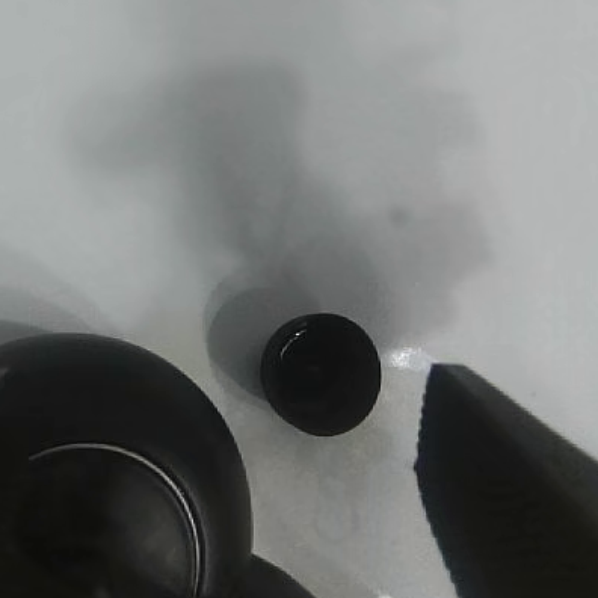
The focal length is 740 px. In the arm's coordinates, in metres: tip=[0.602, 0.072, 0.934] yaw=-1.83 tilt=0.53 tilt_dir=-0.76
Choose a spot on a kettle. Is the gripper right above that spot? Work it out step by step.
Kettle: at (85, 470)
Where the gripper would land: (89, 350)
Error right in the picture ≈ -0.003 m
Error up in the picture ≈ -0.036 m
Picture right, in the arm's axes = (cos(yaw), sin(yaw)) = (cos(-1.83), sin(-1.83)) = (-0.256, -0.967)
Picture up, in the arm's axes = (-sin(yaw), cos(yaw)) = (0.967, -0.256)
Move = error right · picture right + error up · picture up = -0.003 · (-0.256, -0.967) + (-0.036) · (0.967, -0.256) = (-0.034, 0.012) m
Target = tip + move = (0.602, 0.072) + (-0.034, 0.012) = (0.568, 0.084) m
Distance to move = √((-0.034)² + 0.012²) = 0.036 m
Lined up (within 0.02 m)? 0.036 ≥ 0.02, so no
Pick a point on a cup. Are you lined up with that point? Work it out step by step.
Cup: at (322, 373)
Where the gripper would land: (89, 350)
Error right in the picture ≈ 0.115 m
Error up in the picture ≈ -0.015 m
Picture right, in the arm's axes = (cos(yaw), sin(yaw)) = (cos(-1.83), sin(-1.83)) = (-0.256, -0.967)
Picture up, in the arm's axes = (-sin(yaw), cos(yaw)) = (0.967, -0.256)
Move = error right · picture right + error up · picture up = 0.115 · (-0.256, -0.967) + (-0.015) · (0.967, -0.256) = (-0.044, -0.107) m
Target = tip + move = (0.602, 0.072) + (-0.044, -0.107) = (0.558, -0.035) m
Distance to move = √((-0.044)² + (-0.107)²) = 0.116 m
Lined up (within 0.02 m)? 0.116 ≥ 0.02, so no
